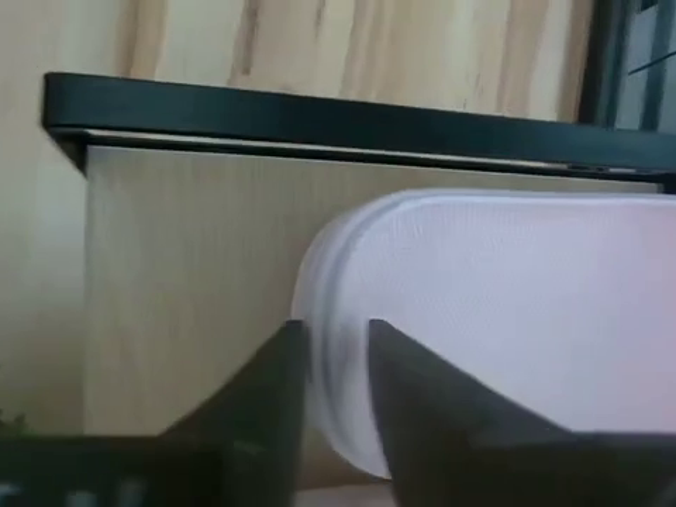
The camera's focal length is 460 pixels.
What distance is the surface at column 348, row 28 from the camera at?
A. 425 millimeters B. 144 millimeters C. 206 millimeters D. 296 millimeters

D. 296 millimeters

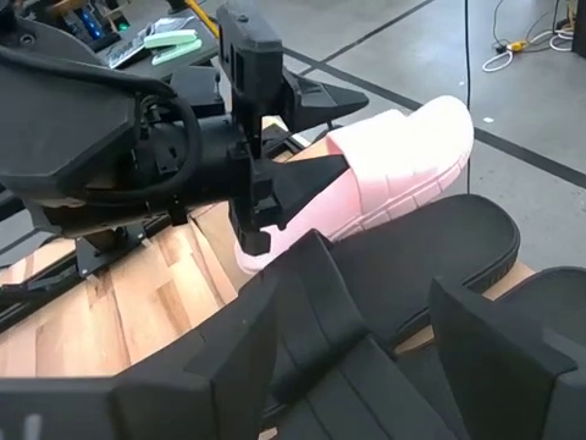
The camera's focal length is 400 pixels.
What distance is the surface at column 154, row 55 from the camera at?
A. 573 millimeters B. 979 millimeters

B. 979 millimeters

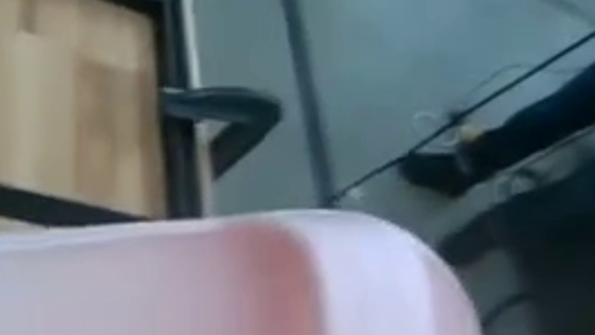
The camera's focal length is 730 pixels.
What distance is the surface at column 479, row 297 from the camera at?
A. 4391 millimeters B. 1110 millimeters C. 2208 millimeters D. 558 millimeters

C. 2208 millimeters

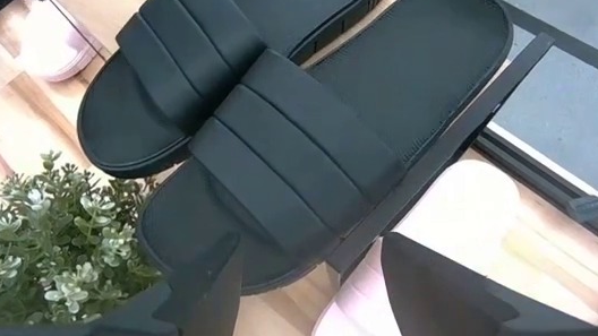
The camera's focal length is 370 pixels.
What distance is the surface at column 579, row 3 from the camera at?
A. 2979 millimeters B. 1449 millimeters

B. 1449 millimeters

